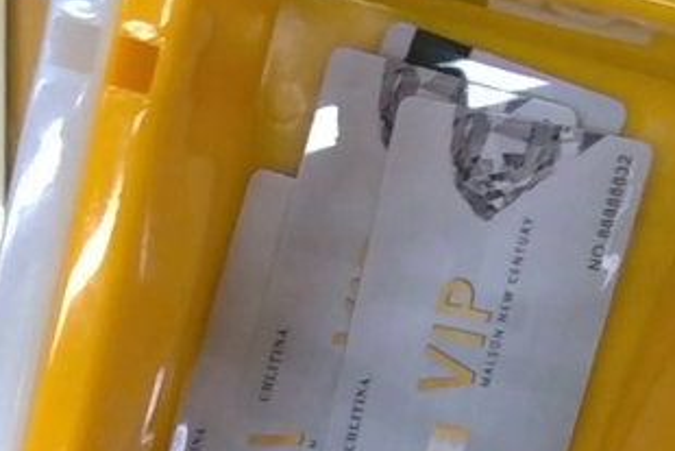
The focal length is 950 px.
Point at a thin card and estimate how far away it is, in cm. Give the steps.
Location: (497, 242)
Endpoints: (363, 276), (601, 330)
Span in the image = √((601 − 363)² + (330 − 276)²) = 244 px
True span ≈ 5.4 cm
Distance = focal length × true span ÷ span in the image = 950 × 5.4 ÷ 244 = 21.0 cm
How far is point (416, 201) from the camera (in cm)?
20.9
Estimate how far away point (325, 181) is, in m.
0.21
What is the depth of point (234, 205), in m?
0.21
